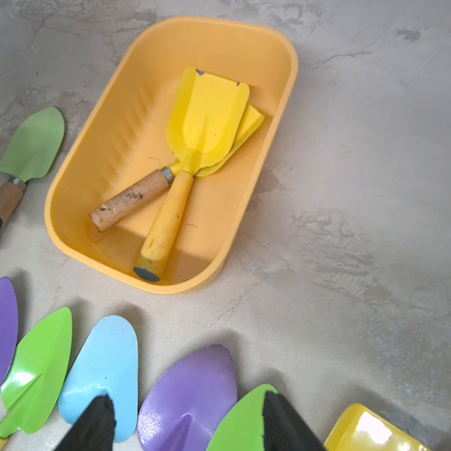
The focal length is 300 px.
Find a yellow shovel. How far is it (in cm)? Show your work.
Location: (210, 105)
Edges: (166, 263), (217, 76)
Apparent size = √((217 - 166)² + (263 - 76)²) = 194 px
True size ≈ 18.8 cm
Depth = focal length · true size / apparent size = 300 · 18.8 / 194 = 29.1 cm
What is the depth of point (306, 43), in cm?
34.8
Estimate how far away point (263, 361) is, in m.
0.248
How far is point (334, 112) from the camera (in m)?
0.311
